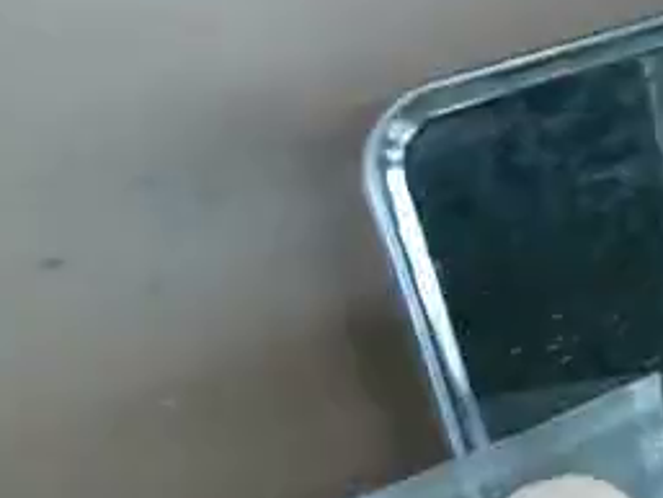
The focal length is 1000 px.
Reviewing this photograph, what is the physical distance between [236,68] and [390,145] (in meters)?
0.05

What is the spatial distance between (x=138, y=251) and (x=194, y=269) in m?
0.02

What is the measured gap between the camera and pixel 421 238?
33.4 centimetres

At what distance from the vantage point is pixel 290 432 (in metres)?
0.35

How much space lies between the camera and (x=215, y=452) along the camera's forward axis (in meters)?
0.36

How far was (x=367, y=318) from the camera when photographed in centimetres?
34.4

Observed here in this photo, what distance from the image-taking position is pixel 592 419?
341mm

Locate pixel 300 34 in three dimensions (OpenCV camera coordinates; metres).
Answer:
(-0.009, -0.067, 0.325)

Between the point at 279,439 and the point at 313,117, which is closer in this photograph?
the point at 313,117

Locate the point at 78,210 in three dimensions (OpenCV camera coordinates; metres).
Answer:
(-0.079, -0.012, 0.339)

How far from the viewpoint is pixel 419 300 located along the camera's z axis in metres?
0.33

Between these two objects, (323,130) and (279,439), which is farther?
(279,439)

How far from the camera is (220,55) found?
32.7 cm

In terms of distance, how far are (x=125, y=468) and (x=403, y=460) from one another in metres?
0.10

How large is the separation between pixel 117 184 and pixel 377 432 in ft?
0.39

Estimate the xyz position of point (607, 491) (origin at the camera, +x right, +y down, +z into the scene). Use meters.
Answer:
(0.098, 0.087, 0.344)

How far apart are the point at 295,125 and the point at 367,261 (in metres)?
0.05

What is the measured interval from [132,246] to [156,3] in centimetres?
7.7

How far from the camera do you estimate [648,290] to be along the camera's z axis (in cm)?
33.9

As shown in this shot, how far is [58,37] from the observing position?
328mm
